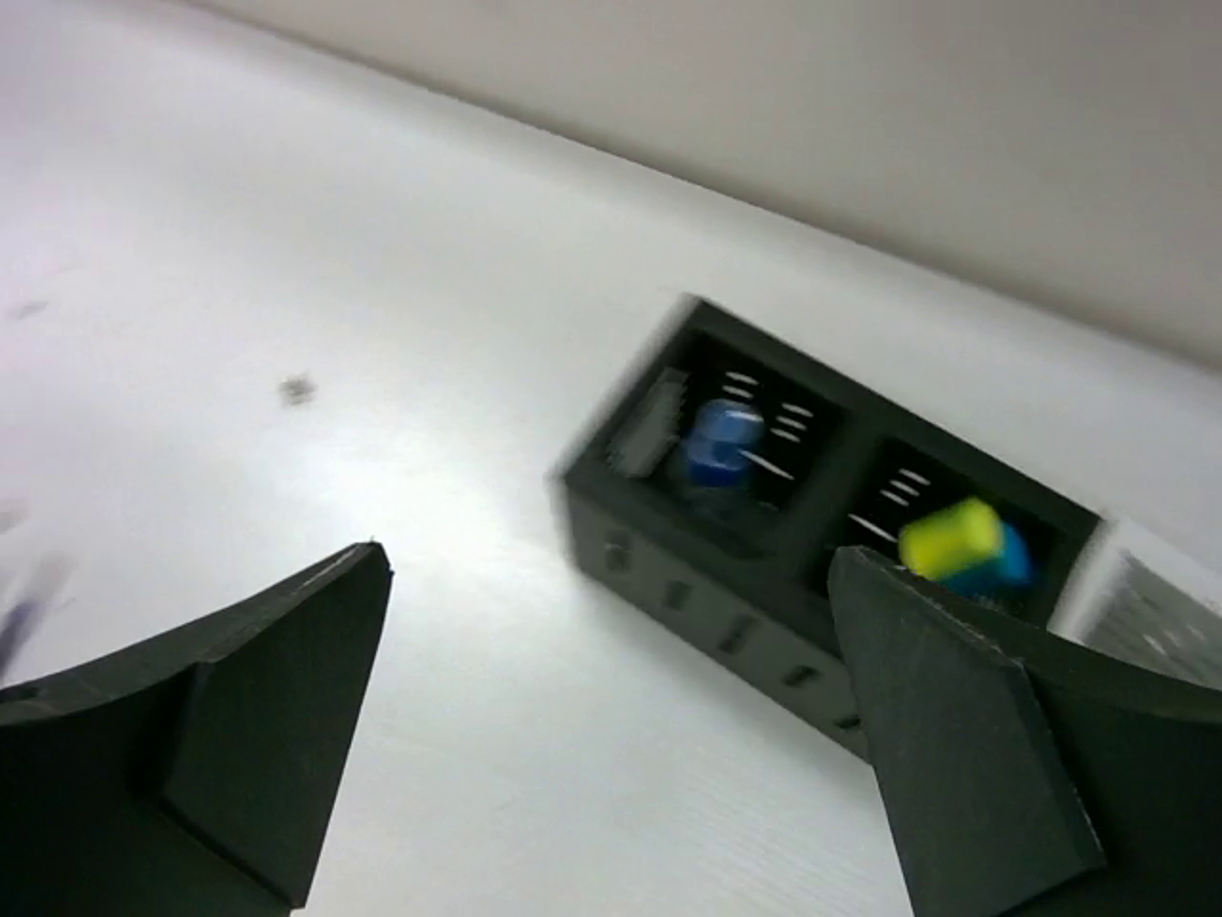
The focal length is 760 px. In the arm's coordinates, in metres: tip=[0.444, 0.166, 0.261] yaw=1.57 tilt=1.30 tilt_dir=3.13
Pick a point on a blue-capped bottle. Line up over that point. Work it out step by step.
Blue-capped bottle: pixel (724, 436)
Spot straight below the gripper: (602, 714)
Gap right in the image ≈ 0.044 m
Gap up in the image ≈ 0.080 m
Image right, in the arm's axes = (cos(yaw), sin(yaw)) = (cos(1.57), sin(1.57)) = (0.001, 1.000)
Image up, in the arm's axes = (-sin(yaw), cos(yaw)) = (-1.000, 0.001)
Move = gap right × image right + gap up × image up = 0.044 × (0.001, 1.000) + 0.080 × (-1.000, 0.001) = (-0.080, 0.044) m
Goal = tip + move = (0.444, 0.166) + (-0.080, 0.044) = (0.364, 0.210) m
Distance to move = √((-0.080)² + 0.044²) = 0.091 m
Lined up before moving (within 0.02 m)? 0.091 ≥ 0.02, so no
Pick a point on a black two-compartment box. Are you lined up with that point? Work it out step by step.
Black two-compartment box: pixel (764, 595)
Spot straight below the gripper: (602, 714)
Gap right in the image ≈ 0.060 m
Gap up in the image ≈ 0.028 m
Image right, in the arm's axes = (cos(yaw), sin(yaw)) = (cos(1.57), sin(1.57)) = (0.001, 1.000)
Image up, in the arm's axes = (-sin(yaw), cos(yaw)) = (-1.000, 0.001)
Move = gap right × image right + gap up × image up = 0.060 × (0.001, 1.000) + 0.028 × (-1.000, 0.001) = (-0.028, 0.060) m
Goal = tip + move = (0.444, 0.166) + (-0.028, 0.060) = (0.416, 0.226) m
Distance to move = √((-0.028)² + 0.060²) = 0.066 m
Lined up (within 0.02 m)? 0.066 ≥ 0.02, so no
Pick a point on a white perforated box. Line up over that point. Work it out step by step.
White perforated box: pixel (1144, 595)
Spot straight below the gripper: (602, 714)
Gap right in the image ≈ 0.212 m
Gap up in the image ≈ 0.031 m
Image right, in the arm's axes = (cos(yaw), sin(yaw)) = (cos(1.57), sin(1.57)) = (0.001, 1.000)
Image up, in the arm's axes = (-sin(yaw), cos(yaw)) = (-1.000, 0.001)
Move = gap right × image right + gap up × image up = 0.212 × (0.001, 1.000) + 0.031 × (-1.000, 0.001) = (-0.031, 0.212) m
Goal = tip + move = (0.444, 0.166) + (-0.031, 0.212) = (0.413, 0.378) m
Distance to move = √((-0.031)² + 0.212²) = 0.214 m
Lined up before moving (within 0.02 m)? 0.214 ≥ 0.02, so no
